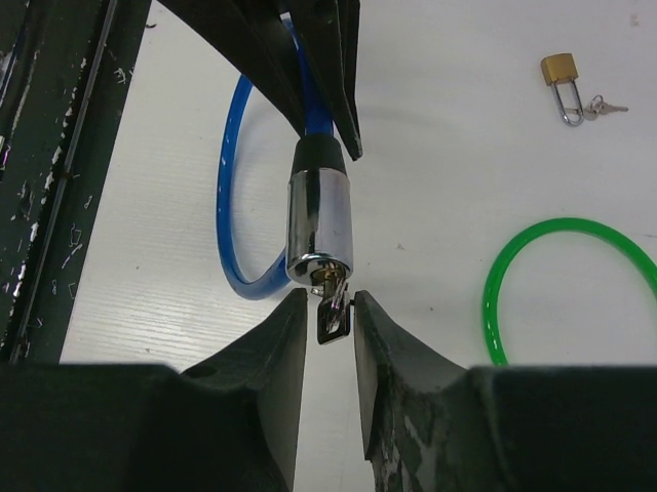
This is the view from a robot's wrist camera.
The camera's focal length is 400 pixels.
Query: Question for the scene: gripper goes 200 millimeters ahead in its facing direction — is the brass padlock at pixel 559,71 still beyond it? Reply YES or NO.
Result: YES
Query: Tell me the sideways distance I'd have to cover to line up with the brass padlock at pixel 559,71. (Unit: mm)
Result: right by 223 millimeters
